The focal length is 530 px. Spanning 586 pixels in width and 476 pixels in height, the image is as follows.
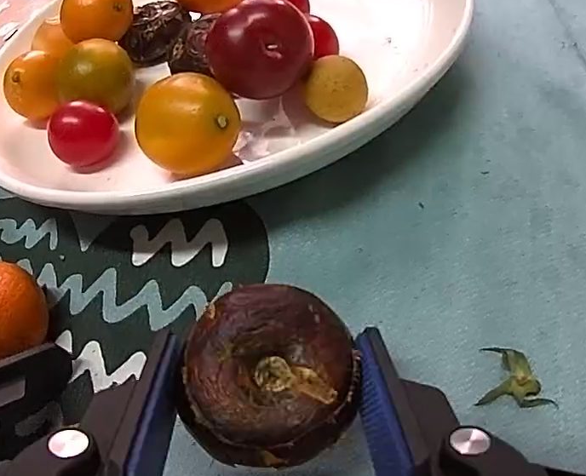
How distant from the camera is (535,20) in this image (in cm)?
23.1

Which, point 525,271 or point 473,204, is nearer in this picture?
point 525,271

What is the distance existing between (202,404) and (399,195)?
0.357 ft

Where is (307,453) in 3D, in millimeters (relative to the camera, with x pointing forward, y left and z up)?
(107, -3, -47)

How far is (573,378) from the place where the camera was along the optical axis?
128 millimetres

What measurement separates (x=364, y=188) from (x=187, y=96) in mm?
71

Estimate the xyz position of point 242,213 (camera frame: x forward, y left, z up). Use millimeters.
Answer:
(193, 19, 9)

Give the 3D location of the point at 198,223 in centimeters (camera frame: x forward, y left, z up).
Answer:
(19.3, 3.5, 0.5)

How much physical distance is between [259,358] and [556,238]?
4.22 inches

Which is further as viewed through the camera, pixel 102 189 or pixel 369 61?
pixel 369 61

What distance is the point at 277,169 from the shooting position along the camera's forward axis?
0.157m

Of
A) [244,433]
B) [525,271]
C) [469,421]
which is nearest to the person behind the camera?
[244,433]

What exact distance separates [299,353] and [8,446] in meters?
0.095

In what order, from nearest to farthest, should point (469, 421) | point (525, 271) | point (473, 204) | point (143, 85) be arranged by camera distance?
point (469, 421), point (525, 271), point (473, 204), point (143, 85)

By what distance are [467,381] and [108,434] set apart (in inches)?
3.78

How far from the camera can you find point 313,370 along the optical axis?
10.8 cm

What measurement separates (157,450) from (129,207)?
3.66 inches

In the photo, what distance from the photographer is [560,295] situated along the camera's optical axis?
0.144 m

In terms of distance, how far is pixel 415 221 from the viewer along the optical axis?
6.90 inches

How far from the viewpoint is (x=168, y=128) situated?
176 mm

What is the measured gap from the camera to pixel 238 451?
104 millimetres

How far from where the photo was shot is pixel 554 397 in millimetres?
127

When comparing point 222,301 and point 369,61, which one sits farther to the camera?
point 369,61
